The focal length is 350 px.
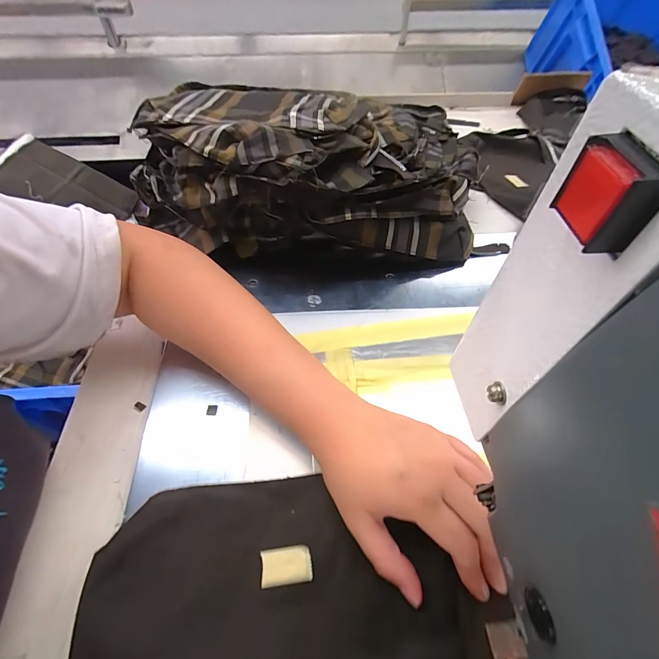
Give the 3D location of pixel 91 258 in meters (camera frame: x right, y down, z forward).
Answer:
(-0.170, -0.051, 0.254)

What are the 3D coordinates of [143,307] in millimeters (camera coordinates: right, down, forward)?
(-151, -18, 288)

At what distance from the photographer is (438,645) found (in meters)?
0.203

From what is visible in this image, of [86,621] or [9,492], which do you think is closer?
[86,621]

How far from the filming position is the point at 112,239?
0.866 feet

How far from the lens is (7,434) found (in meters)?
0.216

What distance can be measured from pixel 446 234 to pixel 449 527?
0.284 metres

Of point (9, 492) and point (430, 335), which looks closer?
point (9, 492)

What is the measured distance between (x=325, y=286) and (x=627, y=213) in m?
0.313

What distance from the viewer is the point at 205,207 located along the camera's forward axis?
35.0 cm

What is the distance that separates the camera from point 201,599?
0.680 ft

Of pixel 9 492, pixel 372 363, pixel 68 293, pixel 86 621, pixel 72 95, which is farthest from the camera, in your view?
pixel 72 95

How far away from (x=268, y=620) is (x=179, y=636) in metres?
0.048

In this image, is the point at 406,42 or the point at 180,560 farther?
the point at 406,42

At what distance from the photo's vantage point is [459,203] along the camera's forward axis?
0.387 m

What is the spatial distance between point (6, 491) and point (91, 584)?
0.076 meters

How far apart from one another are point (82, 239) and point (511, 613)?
372 millimetres

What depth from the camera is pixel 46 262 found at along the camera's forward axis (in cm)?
23.4

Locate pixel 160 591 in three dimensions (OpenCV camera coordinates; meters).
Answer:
(-0.098, 0.152, 0.205)

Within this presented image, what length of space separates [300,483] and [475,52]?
3.781 ft

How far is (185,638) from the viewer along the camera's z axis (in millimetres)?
193

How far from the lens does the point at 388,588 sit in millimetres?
221

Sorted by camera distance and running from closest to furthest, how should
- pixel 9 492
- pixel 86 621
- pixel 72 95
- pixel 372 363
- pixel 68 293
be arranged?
pixel 86 621
pixel 9 492
pixel 68 293
pixel 372 363
pixel 72 95
